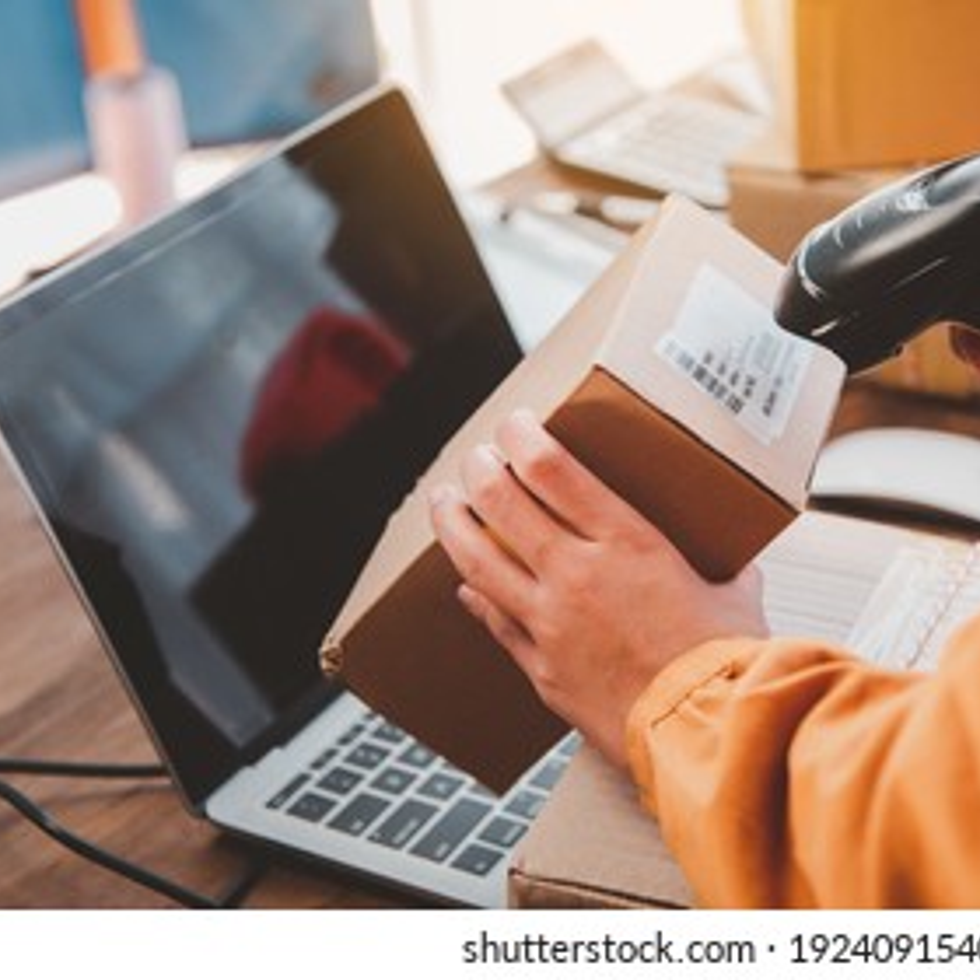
What does the cardboard box located at <631, 439> measure lengthwise? (Unit: centimeters) Around 21 cm.
How far is the laptop located at <267, 481> from where the picture was taken? (Unit: centimeters) Around 97 cm.
Work out how far the laptop located at <267, 481> is from the black barcode scanner located at <932, 264>. (Unit: centimeters) Around 30 cm.
